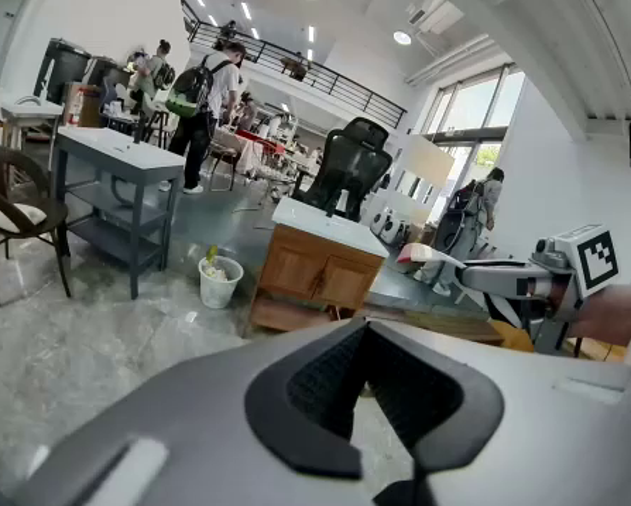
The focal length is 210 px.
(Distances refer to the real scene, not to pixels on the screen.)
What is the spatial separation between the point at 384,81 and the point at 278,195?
211.51 inches

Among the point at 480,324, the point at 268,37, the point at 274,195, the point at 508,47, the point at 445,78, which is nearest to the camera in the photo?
the point at 508,47

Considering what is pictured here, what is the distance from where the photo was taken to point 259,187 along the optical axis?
130.32 inches

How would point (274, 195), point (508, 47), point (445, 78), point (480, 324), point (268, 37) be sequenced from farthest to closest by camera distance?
point (268, 37)
point (445, 78)
point (274, 195)
point (480, 324)
point (508, 47)

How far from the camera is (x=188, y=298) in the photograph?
4.526 ft

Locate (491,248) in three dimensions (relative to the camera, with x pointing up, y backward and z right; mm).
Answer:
(-10, -1768, 1832)

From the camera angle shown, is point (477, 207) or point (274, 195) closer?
point (477, 207)

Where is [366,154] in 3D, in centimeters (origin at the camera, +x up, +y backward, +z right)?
(67.7, -133.3, 33.5)

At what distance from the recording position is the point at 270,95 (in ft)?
18.012

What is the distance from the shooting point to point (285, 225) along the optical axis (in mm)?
978

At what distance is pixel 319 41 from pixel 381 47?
6.124 feet

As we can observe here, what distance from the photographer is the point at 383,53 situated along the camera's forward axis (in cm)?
436.4

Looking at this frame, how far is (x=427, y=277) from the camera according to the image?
223.8 centimetres

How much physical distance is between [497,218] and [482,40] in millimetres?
3941

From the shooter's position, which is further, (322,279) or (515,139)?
(515,139)

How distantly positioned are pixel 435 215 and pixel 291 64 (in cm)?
594.6

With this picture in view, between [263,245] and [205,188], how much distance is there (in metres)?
1.226

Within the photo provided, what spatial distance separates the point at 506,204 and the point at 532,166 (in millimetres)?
627

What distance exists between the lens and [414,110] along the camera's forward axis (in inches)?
197.49

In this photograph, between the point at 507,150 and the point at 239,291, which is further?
the point at 507,150

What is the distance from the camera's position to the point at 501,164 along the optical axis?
214.3cm

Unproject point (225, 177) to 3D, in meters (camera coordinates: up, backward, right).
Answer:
(1.083, -3.050, -1.387)

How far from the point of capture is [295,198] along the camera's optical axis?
1677mm
